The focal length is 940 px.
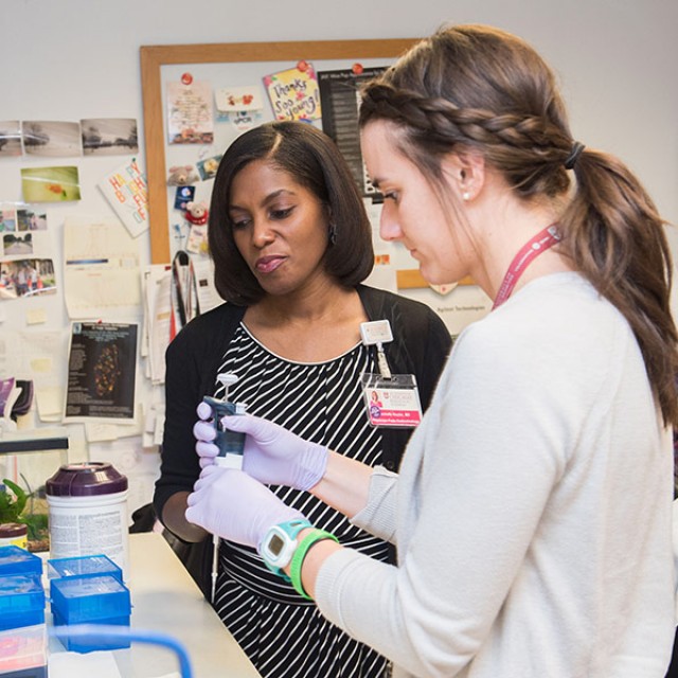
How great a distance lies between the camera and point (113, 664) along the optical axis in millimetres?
1118

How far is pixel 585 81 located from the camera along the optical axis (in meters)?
3.30

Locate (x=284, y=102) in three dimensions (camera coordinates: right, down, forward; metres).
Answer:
(-0.18, -0.77, 3.04)

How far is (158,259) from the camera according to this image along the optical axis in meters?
2.97

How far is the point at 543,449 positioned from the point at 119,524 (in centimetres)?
77

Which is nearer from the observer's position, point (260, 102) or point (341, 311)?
point (341, 311)

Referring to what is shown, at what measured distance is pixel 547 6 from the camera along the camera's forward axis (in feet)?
10.7

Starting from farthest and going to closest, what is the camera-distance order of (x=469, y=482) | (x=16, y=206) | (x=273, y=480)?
(x=16, y=206)
(x=273, y=480)
(x=469, y=482)

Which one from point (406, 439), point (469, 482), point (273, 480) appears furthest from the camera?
point (406, 439)

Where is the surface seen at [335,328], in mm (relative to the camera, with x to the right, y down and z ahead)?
(-7, -19, 1799)

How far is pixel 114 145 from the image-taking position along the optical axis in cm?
293

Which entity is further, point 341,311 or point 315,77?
point 315,77

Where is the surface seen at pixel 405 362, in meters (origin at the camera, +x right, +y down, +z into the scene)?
(0.13, 0.05, 1.79)

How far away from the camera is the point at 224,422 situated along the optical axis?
4.35 ft

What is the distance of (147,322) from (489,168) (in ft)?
7.16

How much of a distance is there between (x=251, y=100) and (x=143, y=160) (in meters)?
0.40

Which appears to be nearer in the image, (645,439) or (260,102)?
(645,439)

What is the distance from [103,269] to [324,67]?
0.98 meters

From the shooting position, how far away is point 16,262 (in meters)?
2.88

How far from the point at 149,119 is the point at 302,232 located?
1.38 metres

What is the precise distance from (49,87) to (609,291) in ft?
7.98

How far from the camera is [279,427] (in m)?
1.37

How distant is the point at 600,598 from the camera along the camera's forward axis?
85 cm
